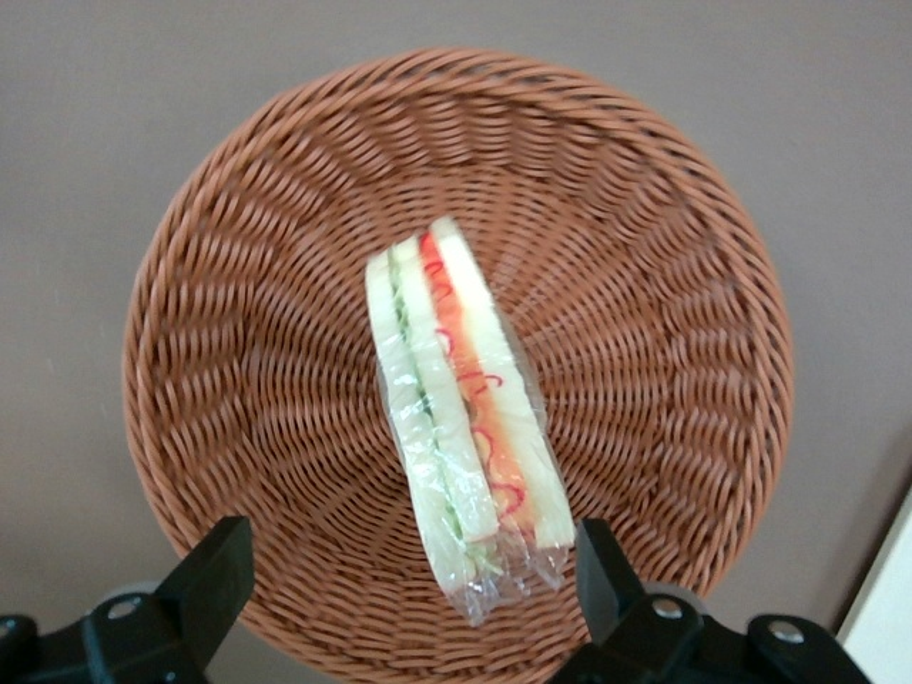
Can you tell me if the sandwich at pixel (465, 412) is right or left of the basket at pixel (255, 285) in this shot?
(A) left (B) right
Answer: B
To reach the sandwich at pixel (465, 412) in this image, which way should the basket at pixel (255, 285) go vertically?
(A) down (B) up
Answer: A
